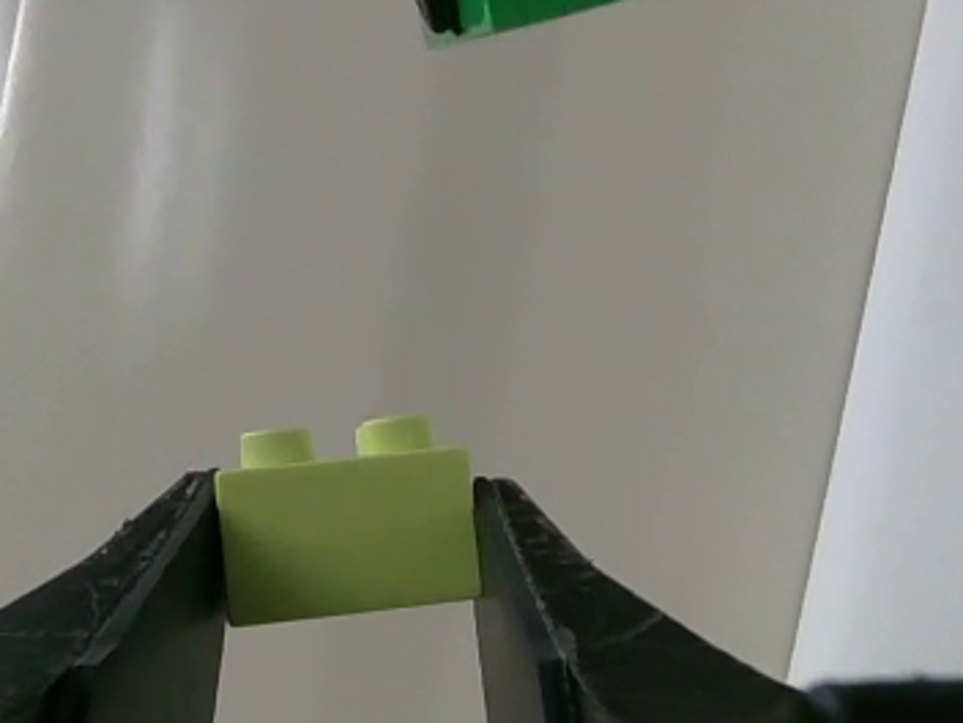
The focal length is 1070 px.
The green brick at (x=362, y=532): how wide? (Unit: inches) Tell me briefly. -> The real-world width of the green brick at (x=362, y=532) is close to 0.8 in.
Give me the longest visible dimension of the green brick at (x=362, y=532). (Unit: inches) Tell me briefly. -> Judging from the image, the green brick at (x=362, y=532) is about 1.2 in long.
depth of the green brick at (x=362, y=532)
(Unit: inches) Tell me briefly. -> From where the picture was taken, the green brick at (x=362, y=532) is about 5.3 in away.
